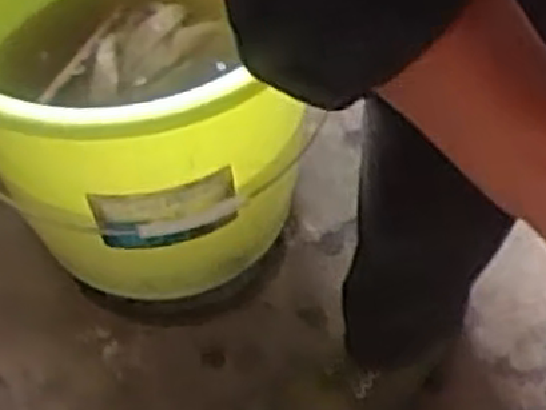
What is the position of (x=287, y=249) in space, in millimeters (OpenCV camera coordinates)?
(15, 46, 1023)

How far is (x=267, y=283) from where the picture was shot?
39.69 inches

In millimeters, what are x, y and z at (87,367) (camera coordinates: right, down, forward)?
(-176, 155, 944)

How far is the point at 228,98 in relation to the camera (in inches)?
31.15

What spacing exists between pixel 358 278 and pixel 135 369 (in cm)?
25.1

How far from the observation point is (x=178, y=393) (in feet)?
3.020

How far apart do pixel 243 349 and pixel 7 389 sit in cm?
22.6

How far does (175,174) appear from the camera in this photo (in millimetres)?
773

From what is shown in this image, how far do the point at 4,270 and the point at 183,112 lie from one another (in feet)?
1.261

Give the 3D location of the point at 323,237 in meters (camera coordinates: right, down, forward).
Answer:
(0.052, 0.033, 1.028)

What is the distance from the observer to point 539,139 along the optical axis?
30.8 cm

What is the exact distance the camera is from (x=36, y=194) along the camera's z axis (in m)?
0.823

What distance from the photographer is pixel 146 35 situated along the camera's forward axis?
0.971 meters

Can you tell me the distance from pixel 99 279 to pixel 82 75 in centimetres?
19.1

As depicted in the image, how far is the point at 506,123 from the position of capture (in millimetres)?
314

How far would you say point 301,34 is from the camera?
13.33 inches
